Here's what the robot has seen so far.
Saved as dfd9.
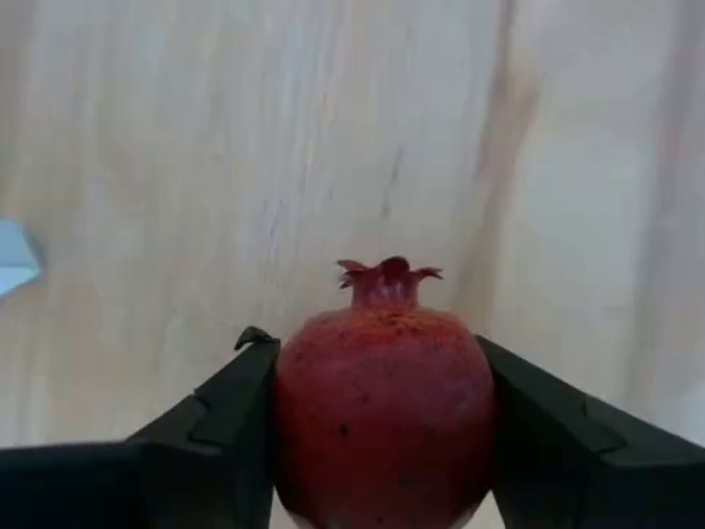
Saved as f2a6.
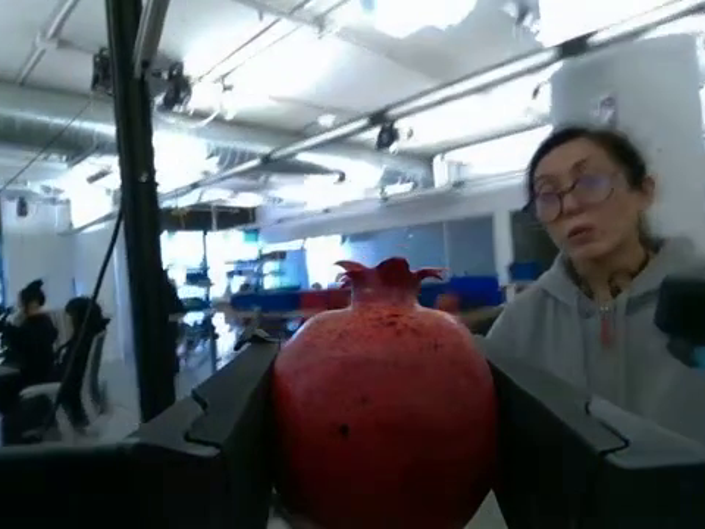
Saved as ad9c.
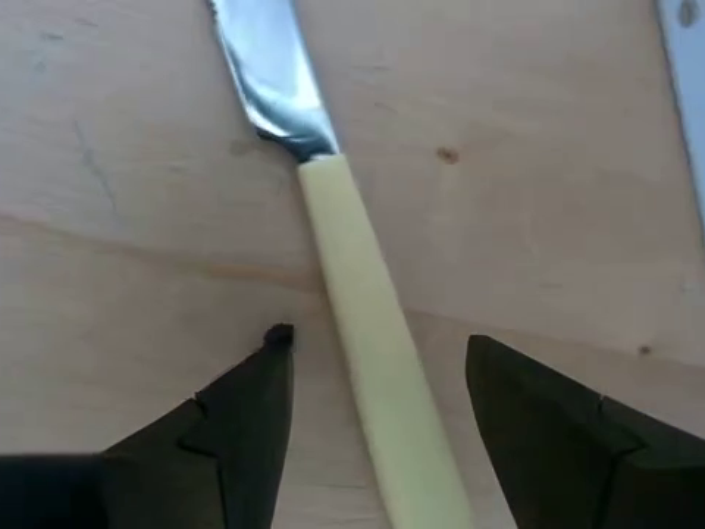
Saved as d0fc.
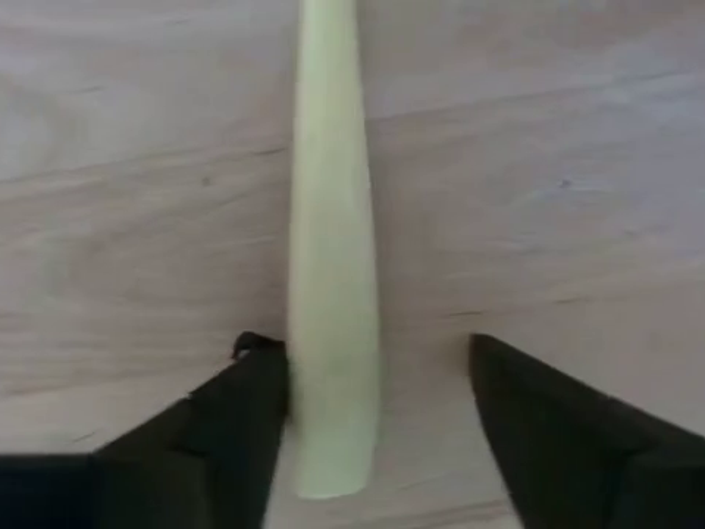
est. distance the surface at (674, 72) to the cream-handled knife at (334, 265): 3.1 inches.
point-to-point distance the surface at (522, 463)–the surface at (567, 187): 2.2 inches.
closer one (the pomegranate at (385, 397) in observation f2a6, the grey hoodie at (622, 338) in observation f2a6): The pomegranate.
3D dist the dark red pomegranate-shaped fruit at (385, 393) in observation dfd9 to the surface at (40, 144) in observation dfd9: 5.1 inches.
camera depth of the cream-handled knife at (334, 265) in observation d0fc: 3.5 inches.
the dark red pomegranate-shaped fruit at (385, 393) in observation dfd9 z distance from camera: 2.9 inches.
